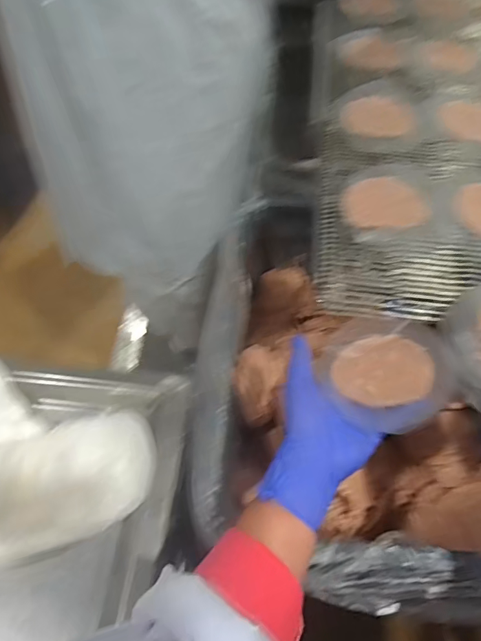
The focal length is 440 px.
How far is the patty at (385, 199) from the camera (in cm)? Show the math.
Endpoints: (340, 206), (428, 206)
True size ≈ 9.6 cm
Size in pixels = 428 - 340 = 88 px
Distance from the camera = focal length · true size / size in pixels = 440 · 9.6 / 88 = 48.0 cm
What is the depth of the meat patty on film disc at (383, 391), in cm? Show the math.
Endpoints: (315, 374), (453, 374)
True size ≈ 12.6 cm
Size in pixels = 453 - 315 = 138 px
Distance from the camera = focal length · true size / size in pixels = 440 · 12.6 / 138 = 40.2 cm
